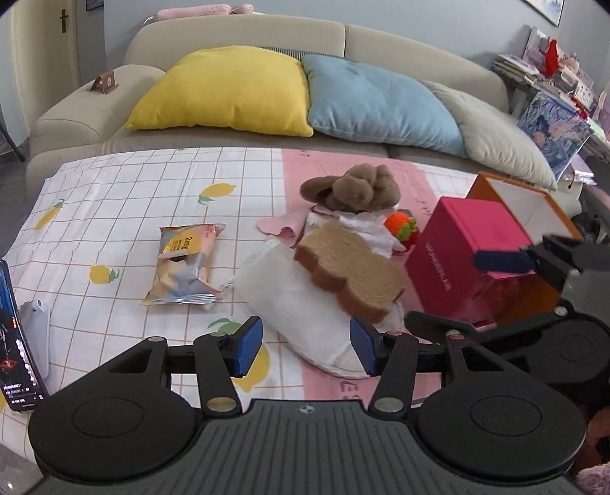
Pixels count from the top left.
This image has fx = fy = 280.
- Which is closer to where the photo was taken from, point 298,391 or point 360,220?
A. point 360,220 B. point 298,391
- B
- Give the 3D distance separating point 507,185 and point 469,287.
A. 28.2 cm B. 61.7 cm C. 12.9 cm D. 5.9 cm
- A
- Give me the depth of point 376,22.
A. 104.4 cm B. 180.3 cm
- A
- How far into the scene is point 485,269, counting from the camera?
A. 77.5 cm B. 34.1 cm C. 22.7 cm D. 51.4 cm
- C
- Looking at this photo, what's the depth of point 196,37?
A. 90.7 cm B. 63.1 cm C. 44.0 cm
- A
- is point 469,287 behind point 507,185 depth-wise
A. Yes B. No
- B
